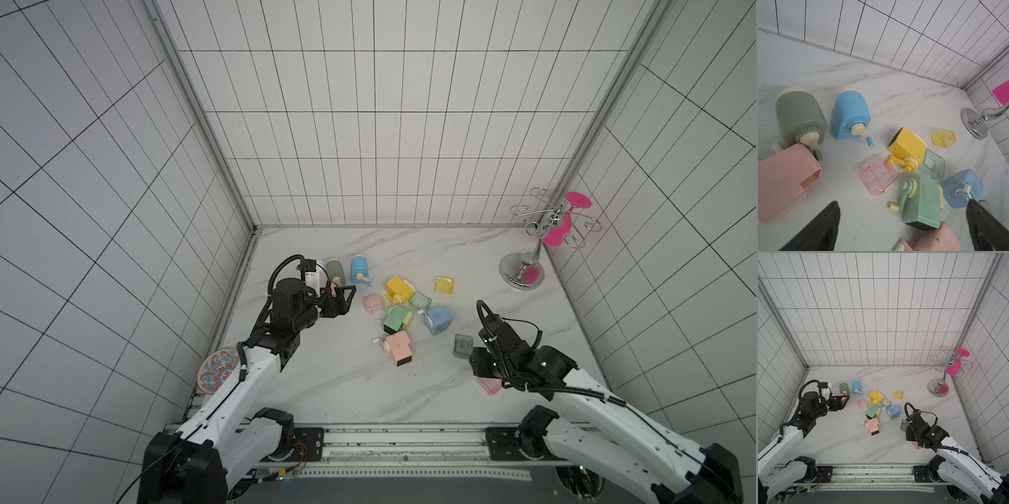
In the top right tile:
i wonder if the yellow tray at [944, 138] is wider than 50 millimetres Yes.
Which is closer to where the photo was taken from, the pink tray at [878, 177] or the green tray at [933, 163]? pink tray
